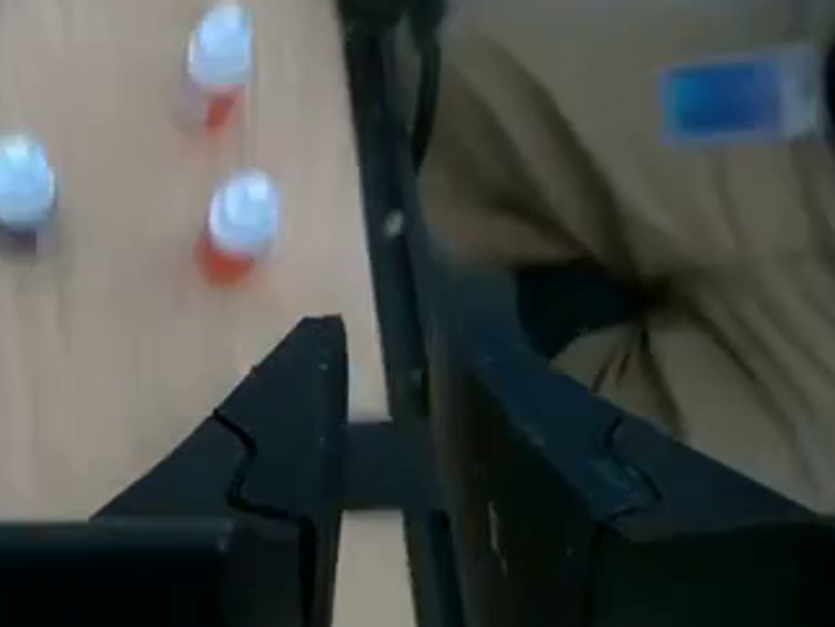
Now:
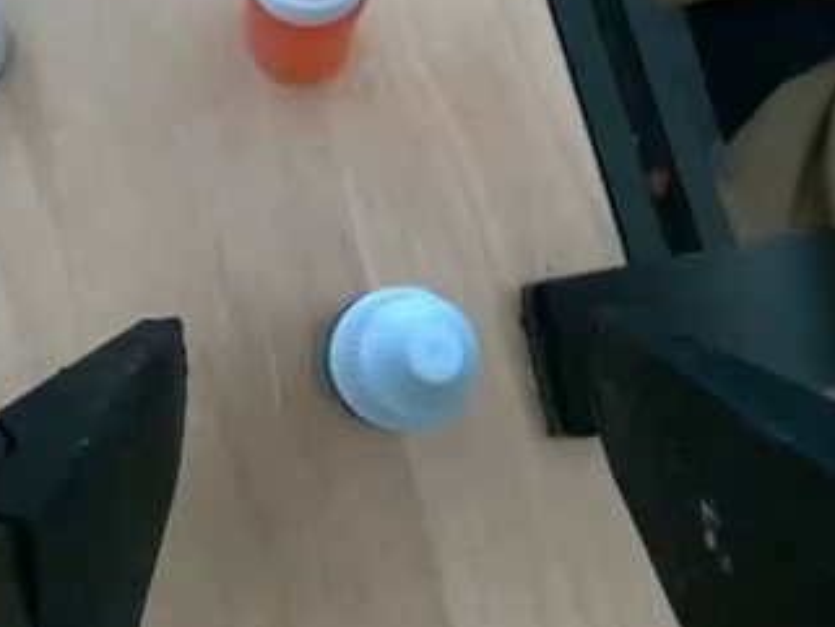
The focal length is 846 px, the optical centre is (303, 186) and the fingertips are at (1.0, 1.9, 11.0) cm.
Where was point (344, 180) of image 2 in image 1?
[236, 348]
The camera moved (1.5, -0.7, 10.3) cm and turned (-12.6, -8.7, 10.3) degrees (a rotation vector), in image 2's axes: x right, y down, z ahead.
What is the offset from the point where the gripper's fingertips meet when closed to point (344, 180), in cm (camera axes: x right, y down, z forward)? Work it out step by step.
In image 1: (236, 348)
Lens distortion: small
Without the rotation = (236, 348) rotated by (12.6, 8.7, -10.3) degrees = (378, 158)
Parallax in x = 378 - 344 = 34 px
Pixels from centre = 378 - 303 = 75 px
Depth = (focal length · move right - pixels from centre · move ahead) / parallax = (846 · 1.5 - 75 · 10.3) / 34 = (1269 - 772.5) / 34 = 496.5 / 34 = 14.6 cm
Right of the camera = (x - centre x) · depth / focal length = (344 - 303) · 14.6 / 846 = 0.7 cm
Down from the camera = (y - centre y) · depth / focal length = (180 - 186) · 14.6 / 846 = -0.1 cm
Offset = (right, down, depth) - fingertips = (0.7, -0.1, 14.6) - (1.0, 1.9, 11.0) = (-0.3, -2.0, 3.6) cm
Between the fingers? no
